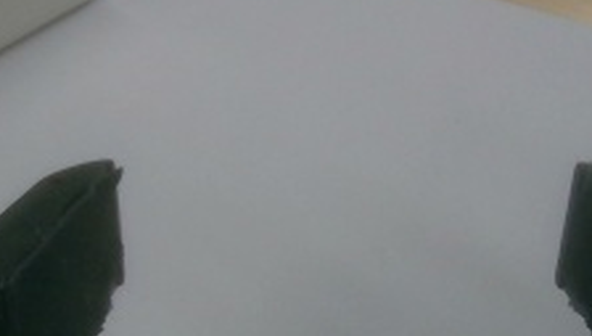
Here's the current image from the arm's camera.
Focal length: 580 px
Depth reading at the point at (x=392, y=117)? (in m) -> 0.303
Of the two, the point at (x=130, y=17) and the white table cover located at (x=363, y=101), which one is farther back? -> point at (x=130, y=17)
In this picture, how far from the camera is the point at (x=252, y=183)? (in m) -> 0.275
